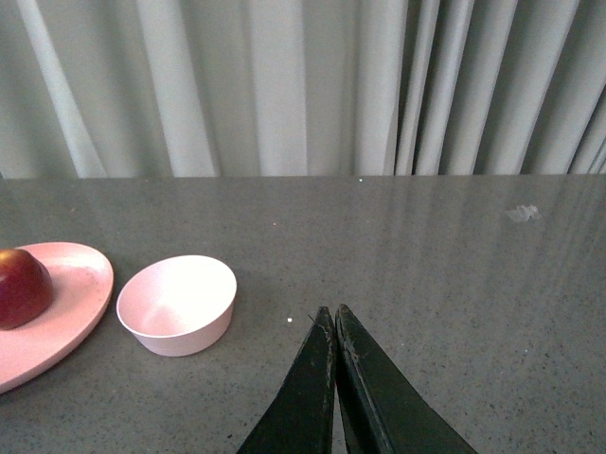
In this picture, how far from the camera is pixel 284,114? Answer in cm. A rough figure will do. 66 centimetres.
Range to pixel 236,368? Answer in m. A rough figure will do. 0.36 metres.
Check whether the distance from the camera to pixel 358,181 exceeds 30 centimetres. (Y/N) Y.
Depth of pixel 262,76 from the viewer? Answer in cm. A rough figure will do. 63 centimetres.
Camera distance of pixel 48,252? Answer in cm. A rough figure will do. 50 centimetres.
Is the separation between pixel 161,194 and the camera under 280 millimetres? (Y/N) N.
